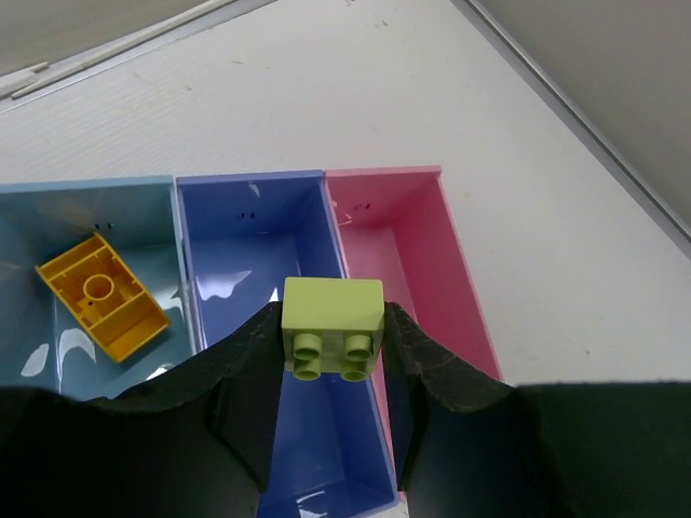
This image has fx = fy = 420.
L/R offset to the yellow-orange lego near (103, 297) from the tips (centimeters)? left 11.5
L/R offset to the pink bin near (405, 232) from the tips (centimeters)? right 4.6
L/R offset to the darker blue bin near (270, 248) from the tips (centimeters)? left 4.5
L/R offset to the light blue bin near (32, 216) from the tips (centimeters)? left 14.0
How big is the gap between the gripper tips and the pale lime green lego near (332, 302) (centimeters)? Digits only. 1.7
How far ahead, along the approach direction, is the light blue bin near (32, 216) from the gripper fingers (centimeters)? Digits only. 5.8
how much further forward from fingertips to the darker blue bin near (270, 248)
(Unit: centimeters) Digits only. 10.2
